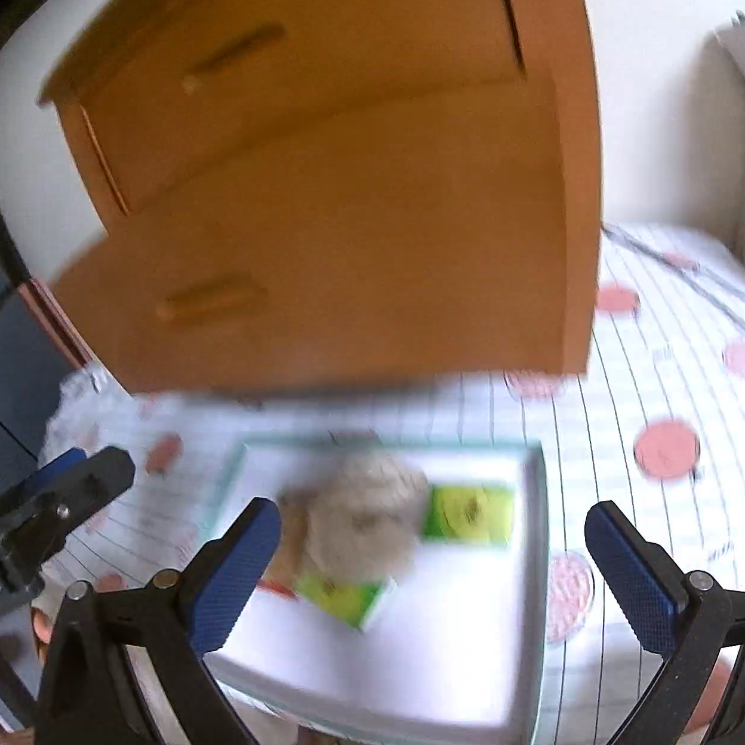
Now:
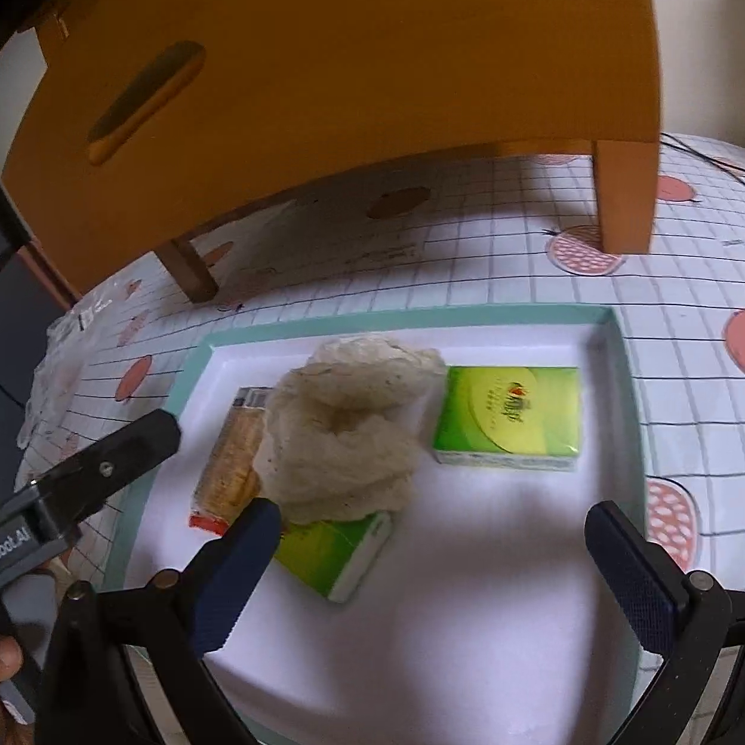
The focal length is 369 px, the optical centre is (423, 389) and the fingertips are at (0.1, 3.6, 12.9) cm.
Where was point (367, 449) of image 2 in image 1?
[379, 537]
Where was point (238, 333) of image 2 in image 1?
[266, 436]
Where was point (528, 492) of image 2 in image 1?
[481, 564]
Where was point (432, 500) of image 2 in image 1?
[422, 570]
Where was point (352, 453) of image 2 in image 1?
[370, 539]
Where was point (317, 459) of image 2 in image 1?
[346, 542]
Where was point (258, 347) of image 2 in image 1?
[284, 450]
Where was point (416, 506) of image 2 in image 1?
[412, 574]
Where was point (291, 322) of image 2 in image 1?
[308, 431]
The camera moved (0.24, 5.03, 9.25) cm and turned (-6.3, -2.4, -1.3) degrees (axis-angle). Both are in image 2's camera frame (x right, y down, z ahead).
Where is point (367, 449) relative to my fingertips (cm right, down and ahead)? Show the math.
Match in image 1: (379, 537)
Lens distortion: too large to triangulate
Depth by eye ≈ 15.9 cm
Right of the camera = (x - centre x) × depth / focal length = (367 - 423) × 15.9 / 369 = -2.4 cm
Down from the camera = (y - centre y) × depth / focal length = (449 - 389) × 15.9 / 369 = 2.6 cm
From the fingertips = (right, down, depth) - fingertips = (-2.4, 2.6, 15.9) - (0.1, 3.6, 12.9) = (-2.5, -1.0, 3.0) cm
Between the fingers? no
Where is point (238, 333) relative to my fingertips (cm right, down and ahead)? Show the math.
Match in image 1: (266, 436)
Lens distortion: too large to triangulate
Depth by eye ≈ 26.2 cm
Right of the camera ≈ -14.6 cm
Down from the camera ≈ -4.4 cm
From the fingertips = (right, down, depth) - fingertips = (-14.6, -4.4, 26.2) - (0.1, 3.6, 12.9) = (-14.7, -8.0, 13.3) cm
Between the fingers? no
